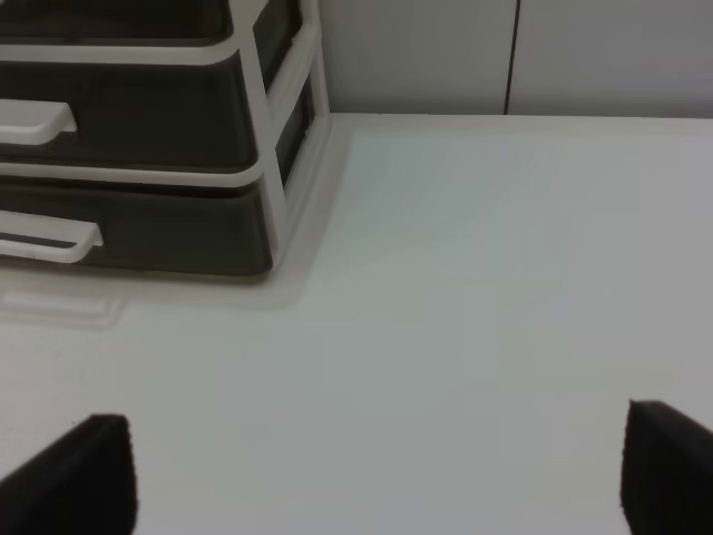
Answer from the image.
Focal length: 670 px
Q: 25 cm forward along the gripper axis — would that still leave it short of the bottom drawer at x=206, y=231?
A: Yep
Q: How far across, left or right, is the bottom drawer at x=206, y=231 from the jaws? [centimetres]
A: Left 10.7 cm
